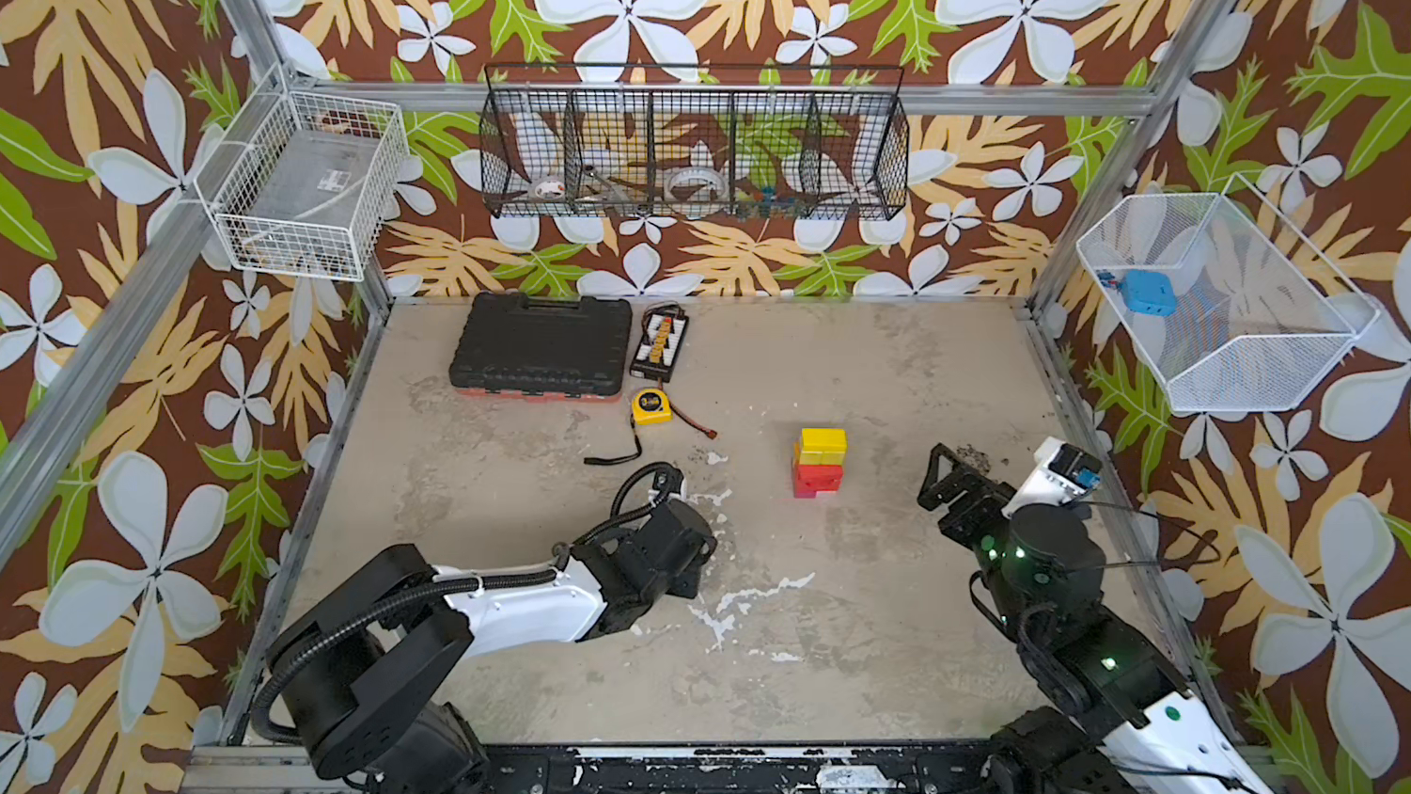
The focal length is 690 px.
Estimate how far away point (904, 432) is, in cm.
106.3
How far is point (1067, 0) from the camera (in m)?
0.864
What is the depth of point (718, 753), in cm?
78.2
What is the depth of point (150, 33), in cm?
72.0
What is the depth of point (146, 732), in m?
0.675
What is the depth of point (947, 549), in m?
0.939
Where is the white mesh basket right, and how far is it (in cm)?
(1231, 309), 83.0 cm
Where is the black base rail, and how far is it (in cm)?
(517, 786), 75.5 cm
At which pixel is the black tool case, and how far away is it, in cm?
(521, 346), 110.5 cm
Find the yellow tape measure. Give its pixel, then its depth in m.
(652, 406), 1.061 m
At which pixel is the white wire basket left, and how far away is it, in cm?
(303, 182), 86.9 cm
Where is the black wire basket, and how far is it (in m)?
(652, 139), 0.986 m
